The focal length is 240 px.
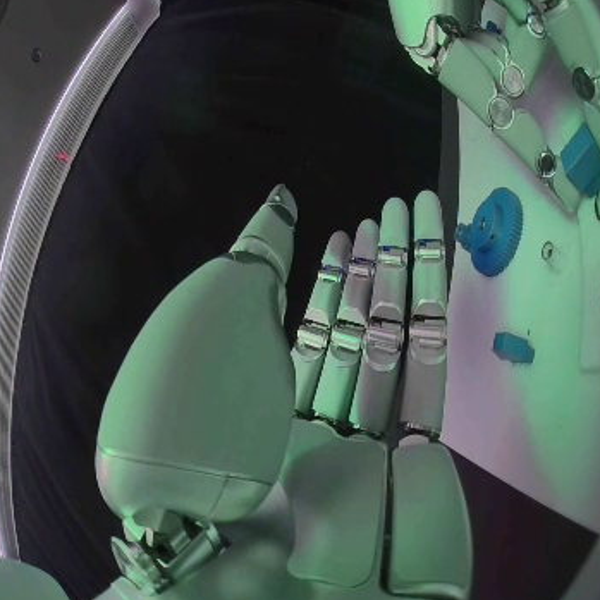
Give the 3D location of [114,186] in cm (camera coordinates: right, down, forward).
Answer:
(-66.9, -33.1, 64.4)

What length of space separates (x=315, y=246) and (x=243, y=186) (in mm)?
241

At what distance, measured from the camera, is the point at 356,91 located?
1.957 ft

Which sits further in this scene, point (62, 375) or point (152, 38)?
point (152, 38)

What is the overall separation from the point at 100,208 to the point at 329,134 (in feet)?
2.703

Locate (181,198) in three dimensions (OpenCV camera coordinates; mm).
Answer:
(-347, -241, 613)

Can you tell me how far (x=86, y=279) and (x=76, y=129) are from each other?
2.127 feet

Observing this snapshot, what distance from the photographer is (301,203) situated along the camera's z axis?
1.903 ft

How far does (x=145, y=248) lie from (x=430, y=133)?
0.886 meters

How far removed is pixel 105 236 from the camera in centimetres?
62.3

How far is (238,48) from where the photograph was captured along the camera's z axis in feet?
2.170

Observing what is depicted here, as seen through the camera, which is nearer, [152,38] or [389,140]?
[389,140]

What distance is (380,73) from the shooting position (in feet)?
1.955

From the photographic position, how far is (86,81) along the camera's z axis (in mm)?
612

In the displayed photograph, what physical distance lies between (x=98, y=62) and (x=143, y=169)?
27.89 inches

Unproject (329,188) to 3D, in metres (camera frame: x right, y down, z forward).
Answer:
(0.078, -0.226, 0.575)

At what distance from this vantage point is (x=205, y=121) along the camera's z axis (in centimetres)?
63.6

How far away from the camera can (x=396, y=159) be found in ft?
1.844

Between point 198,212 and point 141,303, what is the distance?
0.904 feet

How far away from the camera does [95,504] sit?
51.1 centimetres
